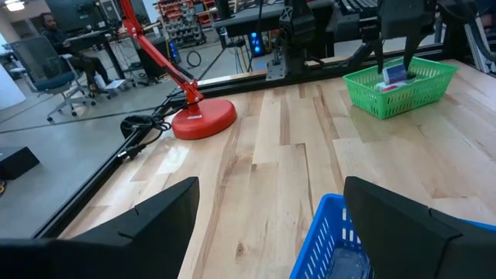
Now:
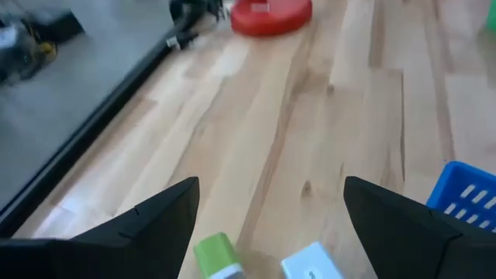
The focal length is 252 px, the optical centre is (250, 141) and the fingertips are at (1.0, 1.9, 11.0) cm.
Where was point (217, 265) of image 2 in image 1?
out of view
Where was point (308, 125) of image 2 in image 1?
[238, 198]
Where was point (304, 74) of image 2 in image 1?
[233, 160]
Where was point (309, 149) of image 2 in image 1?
[240, 217]
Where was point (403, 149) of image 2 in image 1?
[311, 200]
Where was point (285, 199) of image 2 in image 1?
[222, 263]
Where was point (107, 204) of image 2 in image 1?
out of view
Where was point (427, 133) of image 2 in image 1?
[326, 184]
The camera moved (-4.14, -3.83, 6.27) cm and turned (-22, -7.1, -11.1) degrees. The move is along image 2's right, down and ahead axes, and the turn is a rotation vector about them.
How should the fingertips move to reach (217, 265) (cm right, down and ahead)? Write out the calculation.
In image 1: out of view, so can't triangulate
Estimated depth ≈ 18.4 cm
Right of the camera = (x − centre x) × depth ÷ focal length = (217 − 250) × 18.4 ÷ 252 = -2.4 cm
Down from the camera = (y − centre y) × depth ÷ focal length = (265 − 141) × 18.4 ÷ 252 = 9.1 cm
Offset = (right, down, depth) − fingertips = (-2.4, 9.1, 18.4) − (1.0, 1.9, 11.0) = (-3.4, 7.2, 7.4) cm
Between the fingers? no
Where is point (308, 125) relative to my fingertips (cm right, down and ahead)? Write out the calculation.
In image 1: (238, 198)
Lens distortion: small
Corrected for the turn = (238, 198) rotated by (22, 7.1, 11.1) degrees = (268, 100)
Shift in x = 268 − 308 = -40 px
Pixels from centre = 268 − 250 = 18 px
Depth = (focal length × move right − pixels from centre × move ahead) ÷ shift = (252 × (-4.14) − 18 × 6.27) ÷ (-40) = (-1043.28 − 112.86) ÷ (-40) = -1156.14 ÷ (-40) = 28.9 cm
Right of the camera = (x − centre x) × depth ÷ focal length = (308 − 250) × 28.9 ÷ 252 = 6.7 cm
Down from the camera = (y − centre y) × depth ÷ focal length = (125 − 141) × 28.9 ÷ 252 = -1.8 cm
Offset = (right, down, depth) − fingertips = (6.7, -1.8, 28.9) − (1.0, 1.9, 11.0) = (5.7, -3.7, 17.9) cm
Between the fingers? no
